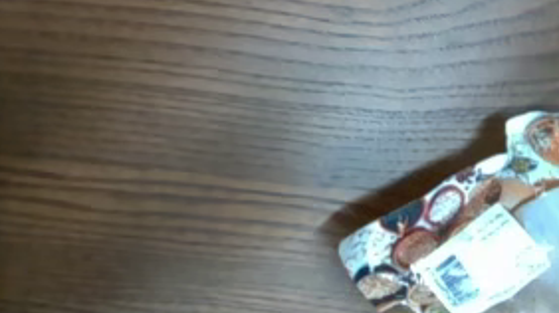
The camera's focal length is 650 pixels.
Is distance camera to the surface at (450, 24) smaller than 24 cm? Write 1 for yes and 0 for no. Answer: 0
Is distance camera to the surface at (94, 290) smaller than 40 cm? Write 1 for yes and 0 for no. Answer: 1
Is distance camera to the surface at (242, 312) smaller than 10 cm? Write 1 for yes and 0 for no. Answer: 0
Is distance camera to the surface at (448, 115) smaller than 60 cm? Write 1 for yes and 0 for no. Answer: 1
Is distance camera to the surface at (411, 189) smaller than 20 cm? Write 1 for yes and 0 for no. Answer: 0
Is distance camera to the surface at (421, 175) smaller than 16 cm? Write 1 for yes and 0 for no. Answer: 0
